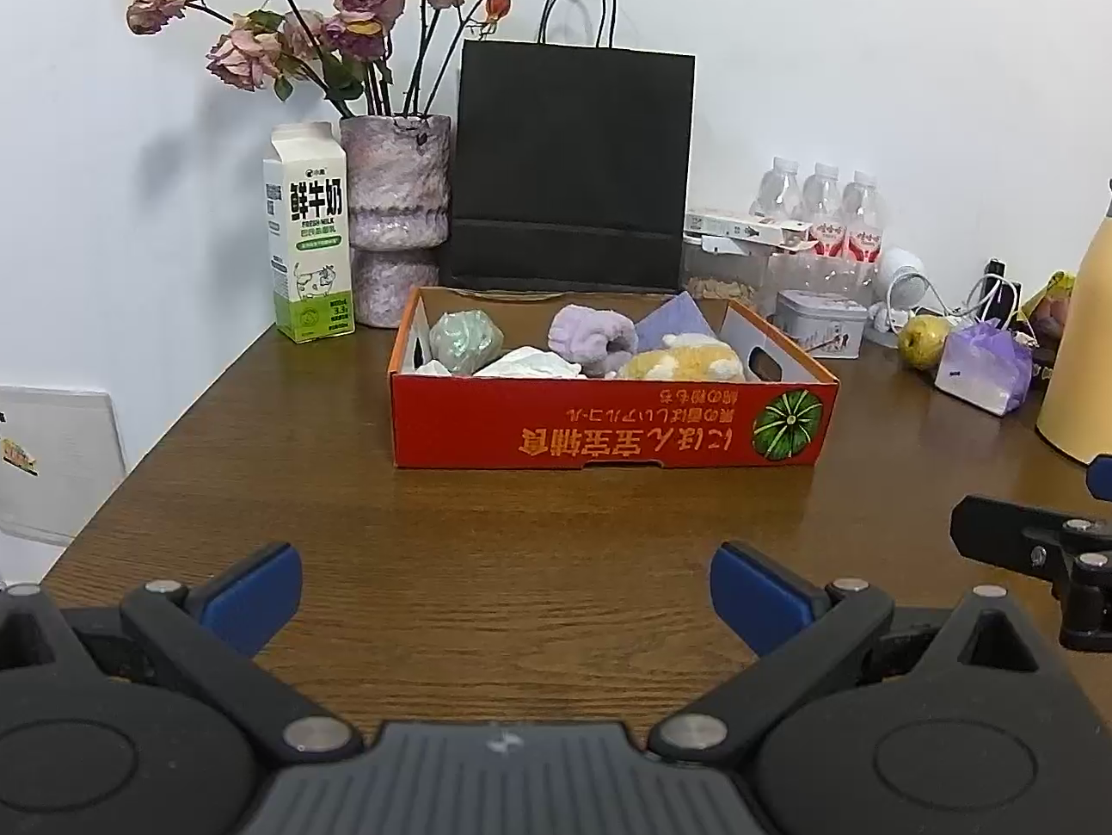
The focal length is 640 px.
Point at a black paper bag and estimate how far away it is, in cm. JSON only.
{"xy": [571, 168], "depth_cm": 65.4}
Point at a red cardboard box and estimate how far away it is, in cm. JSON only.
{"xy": [597, 430], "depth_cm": 43.4}
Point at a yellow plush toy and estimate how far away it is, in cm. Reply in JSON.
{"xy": [683, 361], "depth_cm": 47.4}
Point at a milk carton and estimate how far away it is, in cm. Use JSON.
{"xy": [309, 232], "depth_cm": 63.1}
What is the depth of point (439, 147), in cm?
65.7
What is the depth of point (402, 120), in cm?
61.8
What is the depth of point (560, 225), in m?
0.677
